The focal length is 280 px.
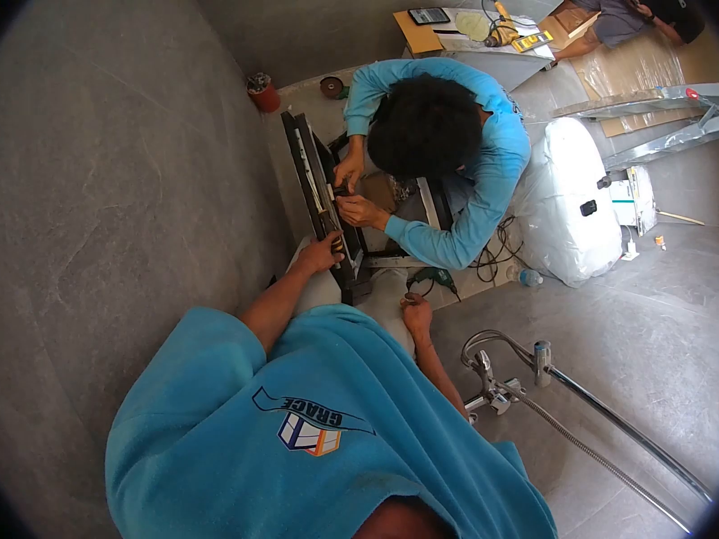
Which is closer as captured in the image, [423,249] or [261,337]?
[261,337]

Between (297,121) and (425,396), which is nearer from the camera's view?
(425,396)

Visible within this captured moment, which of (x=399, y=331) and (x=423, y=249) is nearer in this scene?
(x=399, y=331)

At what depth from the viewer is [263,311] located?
0.370m

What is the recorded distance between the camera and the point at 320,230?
68.8 centimetres

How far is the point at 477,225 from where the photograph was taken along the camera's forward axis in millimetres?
623

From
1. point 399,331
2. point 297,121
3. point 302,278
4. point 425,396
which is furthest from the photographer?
point 297,121

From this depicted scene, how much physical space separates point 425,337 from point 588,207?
3.007 feet

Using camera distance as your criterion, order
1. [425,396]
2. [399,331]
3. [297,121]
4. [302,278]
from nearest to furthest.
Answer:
1. [425,396]
2. [302,278]
3. [399,331]
4. [297,121]

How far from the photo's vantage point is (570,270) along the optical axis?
881 millimetres

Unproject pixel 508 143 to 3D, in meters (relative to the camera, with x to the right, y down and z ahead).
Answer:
(0.343, -0.288, 0.519)

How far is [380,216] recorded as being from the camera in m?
0.707

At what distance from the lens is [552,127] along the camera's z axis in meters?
0.787

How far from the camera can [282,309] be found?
41.2cm

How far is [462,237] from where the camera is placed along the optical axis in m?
0.648

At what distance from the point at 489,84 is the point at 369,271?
85.6 cm

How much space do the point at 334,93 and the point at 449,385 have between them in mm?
1226

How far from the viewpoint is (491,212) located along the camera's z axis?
59.5 centimetres

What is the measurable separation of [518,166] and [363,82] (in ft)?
1.563

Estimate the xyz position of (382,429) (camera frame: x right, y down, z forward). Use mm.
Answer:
(22, 150, 228)

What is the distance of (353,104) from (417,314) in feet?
1.949

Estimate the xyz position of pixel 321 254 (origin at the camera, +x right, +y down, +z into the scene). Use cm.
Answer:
(-8.0, -3.2, 58.0)

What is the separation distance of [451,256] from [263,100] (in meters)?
1.026
